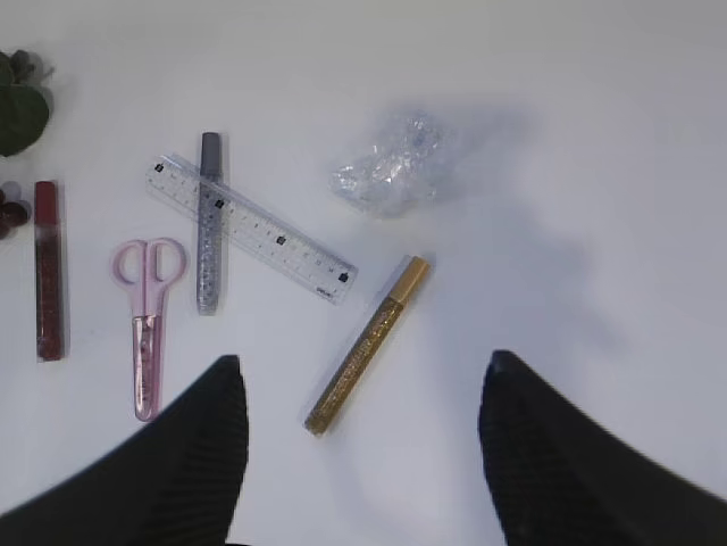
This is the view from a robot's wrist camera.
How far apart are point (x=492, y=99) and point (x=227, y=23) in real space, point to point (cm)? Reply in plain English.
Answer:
The direct distance between point (x=492, y=99) and point (x=227, y=23) works out to 21 centimetres.
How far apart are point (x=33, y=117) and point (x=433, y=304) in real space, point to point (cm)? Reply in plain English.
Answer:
The direct distance between point (x=33, y=117) and point (x=433, y=304) works out to 33 centimetres.
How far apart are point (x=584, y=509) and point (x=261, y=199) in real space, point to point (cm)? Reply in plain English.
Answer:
The direct distance between point (x=584, y=509) and point (x=261, y=199) works out to 35 centimetres.
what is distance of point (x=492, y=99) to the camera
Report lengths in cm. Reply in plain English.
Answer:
From the viewpoint of this photo, point (x=492, y=99) is 38 centimetres away.
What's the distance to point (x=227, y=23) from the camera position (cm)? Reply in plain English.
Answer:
Looking through the camera, point (x=227, y=23) is about 43 centimetres away.
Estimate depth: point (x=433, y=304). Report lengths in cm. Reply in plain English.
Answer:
In this image, the depth of point (x=433, y=304) is roughly 36 centimetres.
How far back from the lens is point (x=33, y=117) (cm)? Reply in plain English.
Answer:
Seen from the camera, point (x=33, y=117) lies at a depth of 42 centimetres.
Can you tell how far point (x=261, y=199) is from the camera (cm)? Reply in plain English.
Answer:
Point (x=261, y=199) has a depth from the camera of 40 centimetres.
